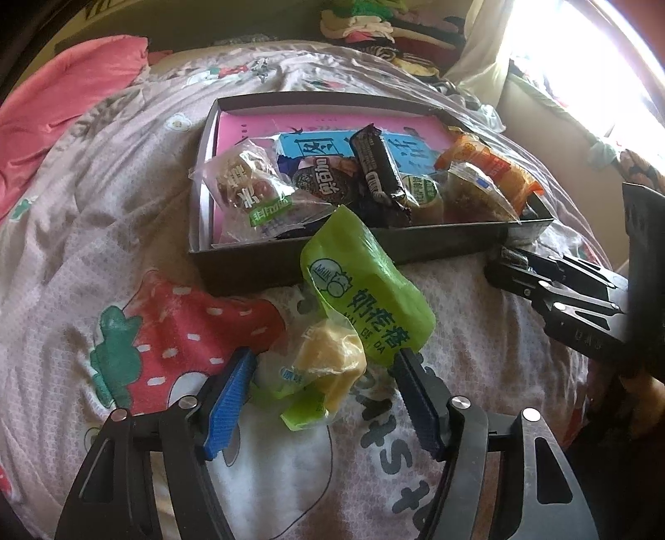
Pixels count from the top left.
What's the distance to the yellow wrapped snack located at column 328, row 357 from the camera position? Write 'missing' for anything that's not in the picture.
97 millimetres.

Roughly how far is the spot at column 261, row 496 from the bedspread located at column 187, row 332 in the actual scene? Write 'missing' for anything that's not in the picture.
79 millimetres.

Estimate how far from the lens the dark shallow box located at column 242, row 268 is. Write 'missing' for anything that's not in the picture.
115 millimetres.

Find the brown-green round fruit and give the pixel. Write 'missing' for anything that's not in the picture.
missing

